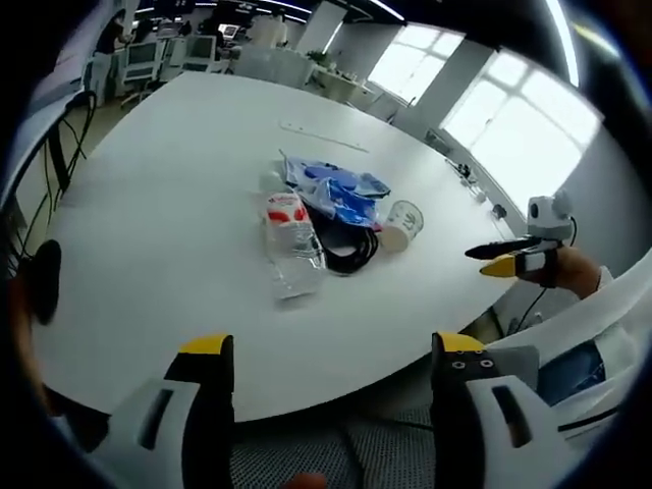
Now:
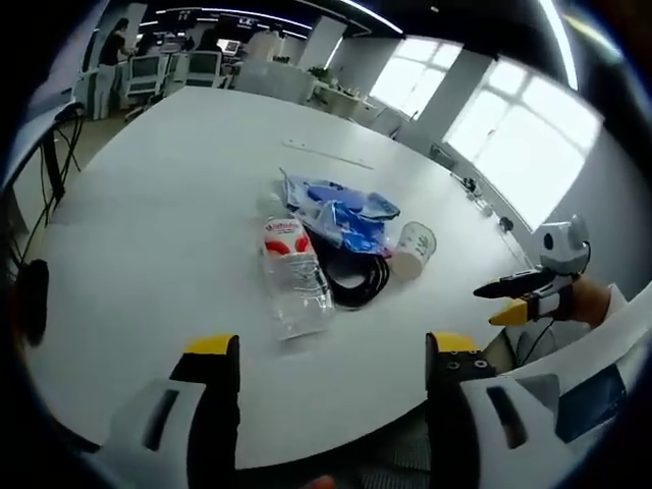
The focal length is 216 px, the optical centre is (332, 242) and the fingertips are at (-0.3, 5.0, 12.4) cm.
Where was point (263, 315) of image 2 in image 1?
[264, 277]
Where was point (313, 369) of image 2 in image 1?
[309, 325]
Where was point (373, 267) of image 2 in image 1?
[363, 239]
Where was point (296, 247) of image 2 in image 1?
[295, 216]
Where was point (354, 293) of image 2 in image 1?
[345, 261]
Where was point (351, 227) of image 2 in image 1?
[345, 203]
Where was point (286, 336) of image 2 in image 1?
[286, 295]
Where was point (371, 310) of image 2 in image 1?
[361, 276]
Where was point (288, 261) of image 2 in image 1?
[288, 228]
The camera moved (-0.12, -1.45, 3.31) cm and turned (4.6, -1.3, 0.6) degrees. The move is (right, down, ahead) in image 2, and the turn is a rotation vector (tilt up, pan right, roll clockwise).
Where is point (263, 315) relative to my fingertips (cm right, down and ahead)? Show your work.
Match in image 1: (264, 277)
Lens distortion: too large to triangulate
Depth by eye ~ 20.1 cm
Right of the camera ~ -7.0 cm
Down from the camera ~ 7.4 cm
From the fingertips = (right, down, depth) - fingertips = (-7.0, 7.4, 20.1) - (-0.3, 5.0, 12.4) = (-6.7, 2.4, 7.7) cm
If I closed now, would that point be between the fingertips? no
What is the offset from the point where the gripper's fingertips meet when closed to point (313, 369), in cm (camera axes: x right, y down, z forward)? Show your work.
Match in image 1: (309, 325)
Lens distortion: too large to triangulate
Depth by eye ~ 18.3 cm
Right of the camera ~ -1.9 cm
Down from the camera ~ 12.4 cm
From the fingertips = (right, down, depth) - fingertips = (-1.9, 12.4, 18.3) - (-0.3, 5.0, 12.4) = (-1.6, 7.4, 5.9) cm
If I closed now, would that point be between the fingertips? no
